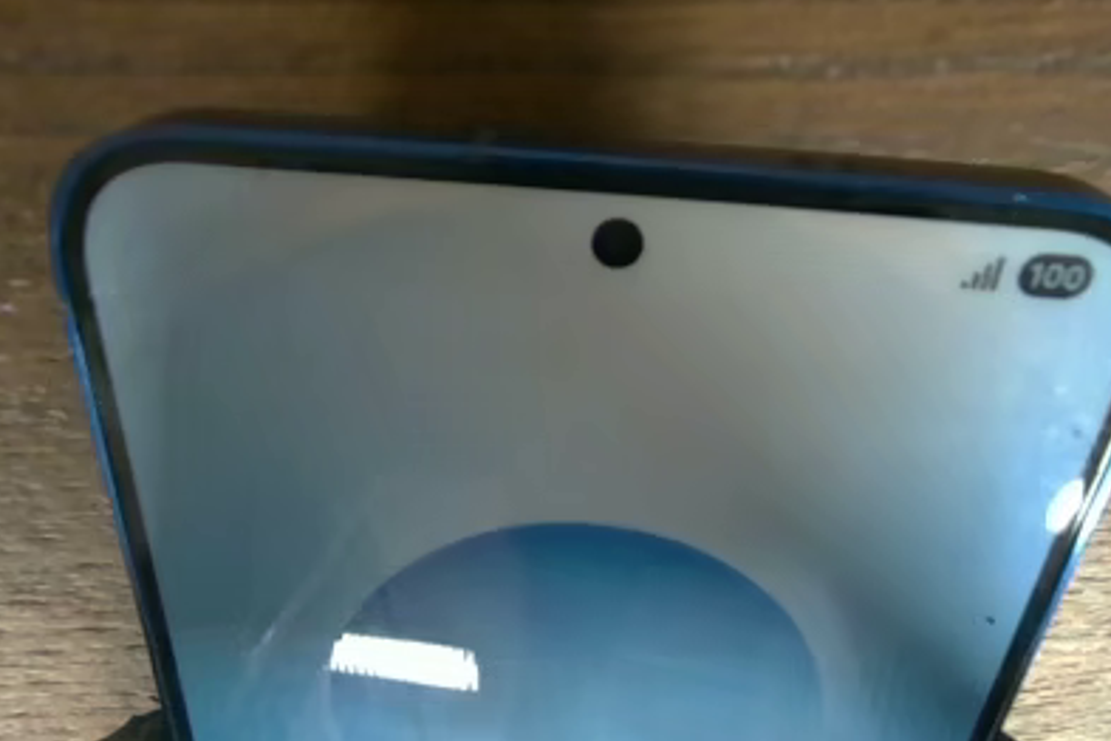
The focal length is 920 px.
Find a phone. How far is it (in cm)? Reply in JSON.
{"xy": [617, 442], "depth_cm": 6.8}
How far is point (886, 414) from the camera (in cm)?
6.6
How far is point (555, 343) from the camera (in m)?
0.064
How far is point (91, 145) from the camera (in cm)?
9.1
